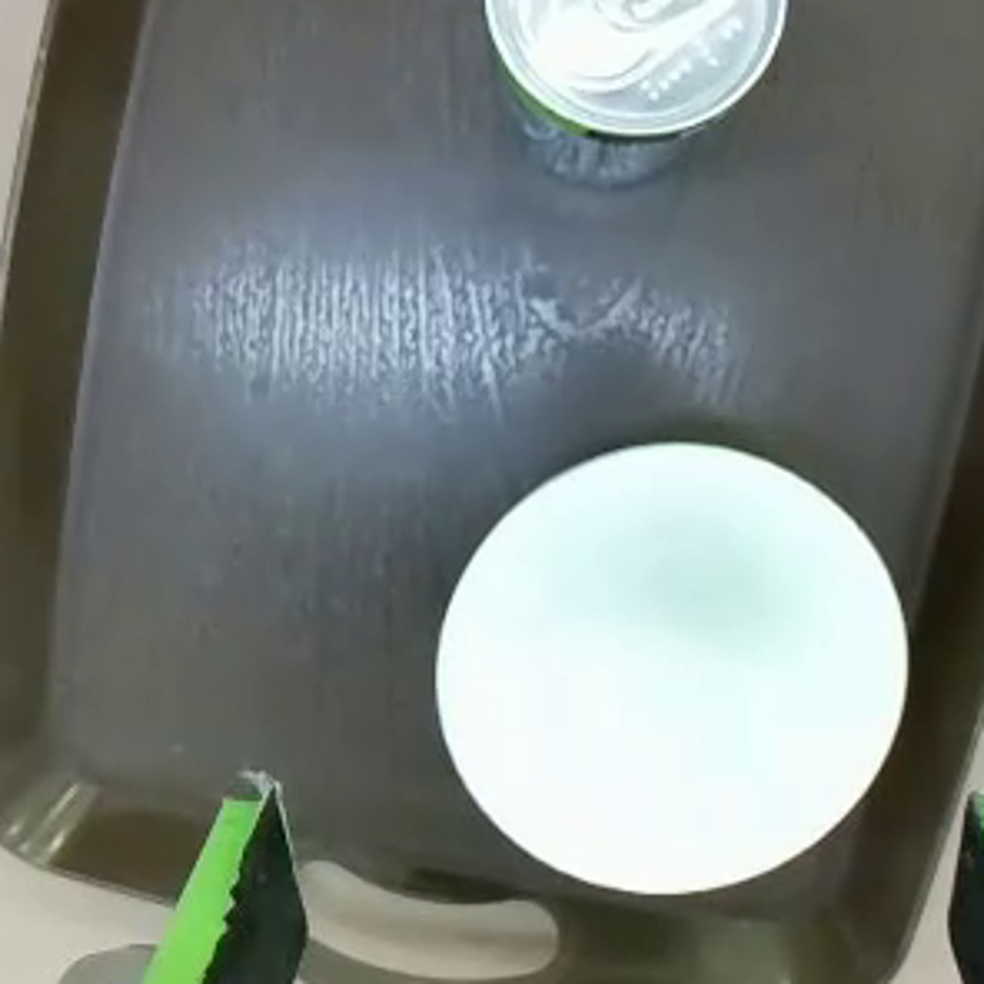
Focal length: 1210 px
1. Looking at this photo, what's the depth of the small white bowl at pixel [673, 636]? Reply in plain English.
Maybe 28.3 cm.
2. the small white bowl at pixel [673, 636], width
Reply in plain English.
I'd say 11.4 cm.
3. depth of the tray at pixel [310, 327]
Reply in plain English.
That's 32.3 cm.
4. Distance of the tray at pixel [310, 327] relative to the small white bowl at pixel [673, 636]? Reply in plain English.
Estimated: 13.1 cm.
